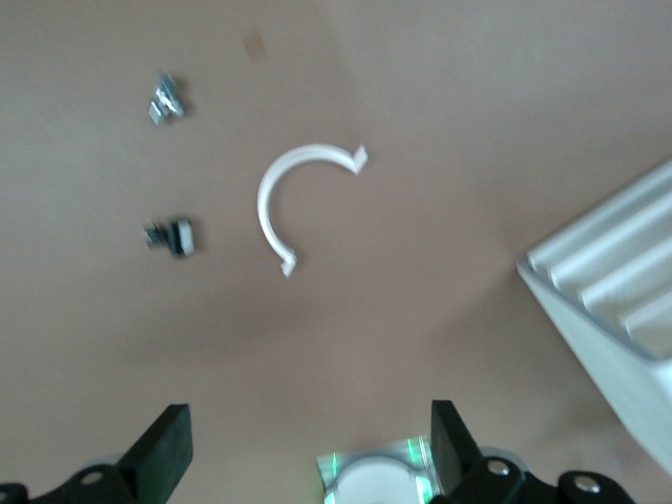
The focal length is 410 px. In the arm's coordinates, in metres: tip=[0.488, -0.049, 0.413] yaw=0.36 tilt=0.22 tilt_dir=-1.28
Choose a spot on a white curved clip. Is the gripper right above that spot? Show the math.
White curved clip: at (313, 152)
Where the gripper would land: (336, 211)
Offset right in the image ≈ -0.029 m
Offset up in the image ≈ 0.079 m
Image right, in the arm's axes = (cos(yaw), sin(yaw)) = (cos(0.36), sin(0.36)) = (0.936, 0.352)
Image up, in the arm's axes = (-sin(yaw), cos(yaw)) = (-0.352, 0.936)
Move = offset right × image right + offset up × image up = -0.029 × (0.936, 0.352) + 0.079 × (-0.352, 0.936) = (-0.055, 0.064) m
New position = tip + move = (0.488, -0.049) + (-0.055, 0.064) = (0.433, 0.015) m
Length of the move = √((-0.055)² + 0.064²) = 0.084 m
Lined up (within 0.02 m)? 0.084 ≥ 0.02, so no
